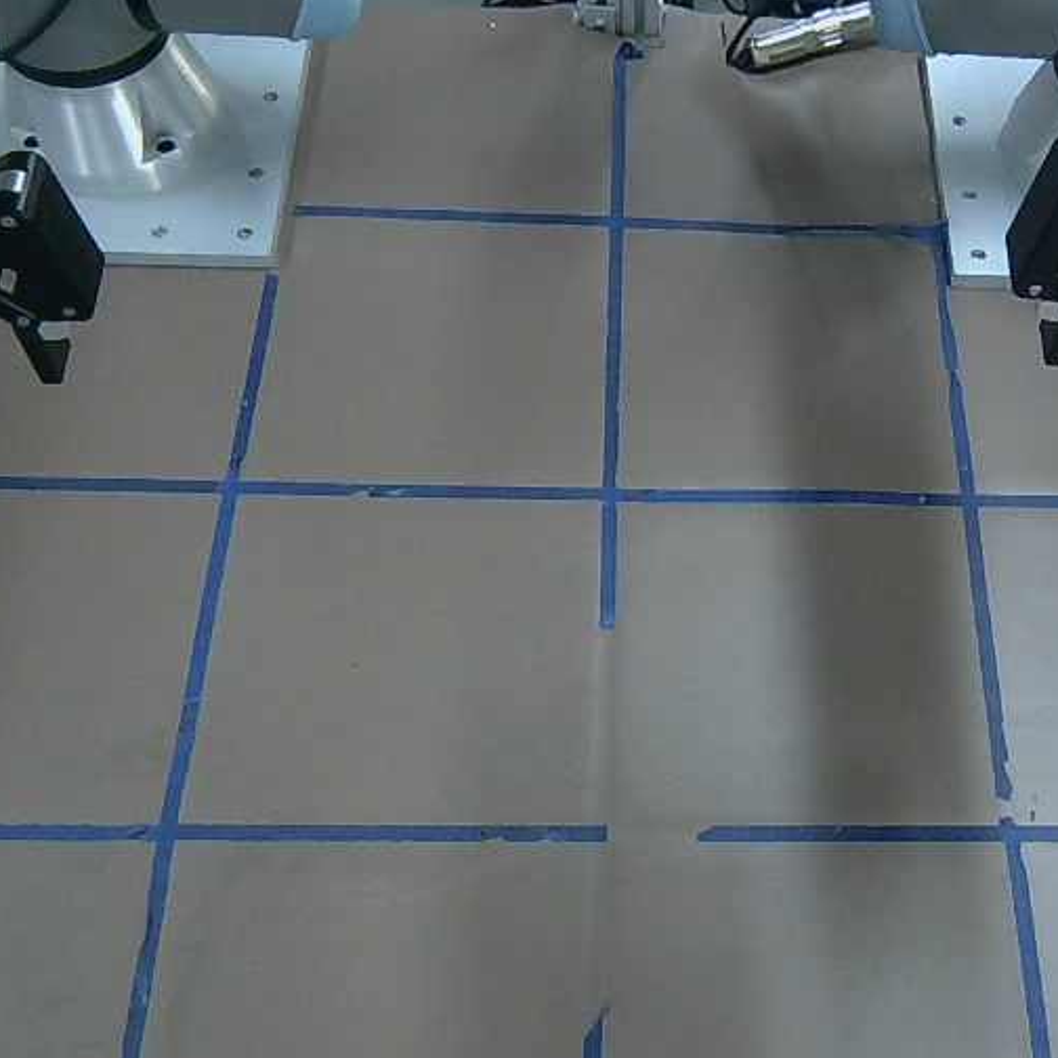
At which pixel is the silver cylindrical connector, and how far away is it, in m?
(832, 28), 1.172 m
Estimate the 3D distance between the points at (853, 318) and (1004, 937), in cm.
46.0
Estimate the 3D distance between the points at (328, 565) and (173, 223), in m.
0.313
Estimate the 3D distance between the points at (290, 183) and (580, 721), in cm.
49.7
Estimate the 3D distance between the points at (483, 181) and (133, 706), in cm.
47.7
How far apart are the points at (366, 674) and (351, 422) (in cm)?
19.3
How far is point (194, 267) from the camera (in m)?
1.048
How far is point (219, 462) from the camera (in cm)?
97.1
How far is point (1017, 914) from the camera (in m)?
0.839
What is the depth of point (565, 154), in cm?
112.1
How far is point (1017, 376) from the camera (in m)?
1.037
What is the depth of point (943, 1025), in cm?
80.6
